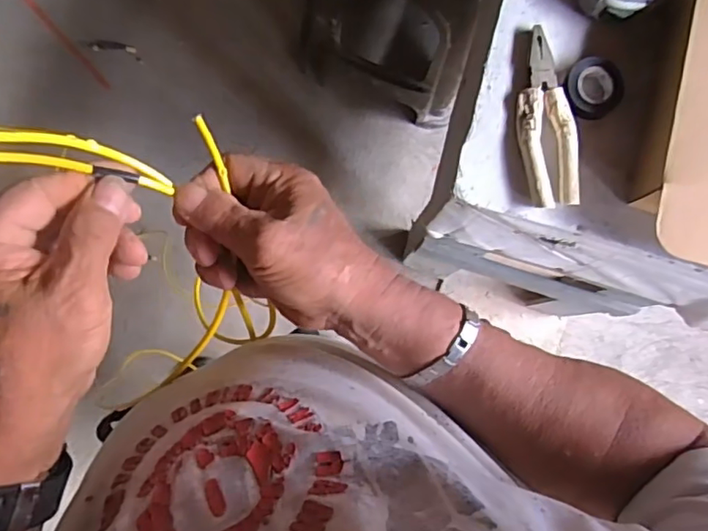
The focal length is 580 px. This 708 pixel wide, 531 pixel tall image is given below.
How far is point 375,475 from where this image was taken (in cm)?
25.5

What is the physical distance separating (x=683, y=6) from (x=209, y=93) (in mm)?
1056

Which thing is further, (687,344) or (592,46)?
(687,344)

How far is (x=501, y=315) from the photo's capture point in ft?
4.45

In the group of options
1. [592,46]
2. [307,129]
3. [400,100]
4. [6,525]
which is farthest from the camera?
[307,129]

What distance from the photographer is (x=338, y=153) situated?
53.41 inches

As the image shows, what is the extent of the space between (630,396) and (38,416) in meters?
0.29

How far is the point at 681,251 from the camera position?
1.961 ft

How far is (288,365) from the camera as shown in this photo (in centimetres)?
34.0

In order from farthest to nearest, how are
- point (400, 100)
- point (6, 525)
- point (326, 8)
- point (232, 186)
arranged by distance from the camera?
point (400, 100) → point (326, 8) → point (232, 186) → point (6, 525)

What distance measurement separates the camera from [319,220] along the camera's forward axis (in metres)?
0.29

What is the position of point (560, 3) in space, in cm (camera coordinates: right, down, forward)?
(24.1, -30.6, 67.0)

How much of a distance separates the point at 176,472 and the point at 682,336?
137.5cm

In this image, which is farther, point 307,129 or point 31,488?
point 307,129

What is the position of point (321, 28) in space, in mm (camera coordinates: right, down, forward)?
(-66, -483, 1199)

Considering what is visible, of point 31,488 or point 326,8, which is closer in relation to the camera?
point 31,488

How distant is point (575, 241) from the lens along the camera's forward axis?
668mm

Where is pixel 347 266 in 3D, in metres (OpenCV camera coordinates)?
(-0.003, 0.001, 0.292)

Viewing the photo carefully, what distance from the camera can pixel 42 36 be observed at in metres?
1.29

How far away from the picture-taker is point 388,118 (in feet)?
4.49

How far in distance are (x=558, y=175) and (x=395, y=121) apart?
0.80 metres

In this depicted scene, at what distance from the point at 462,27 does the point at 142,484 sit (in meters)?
0.96

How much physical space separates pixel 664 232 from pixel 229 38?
1115mm
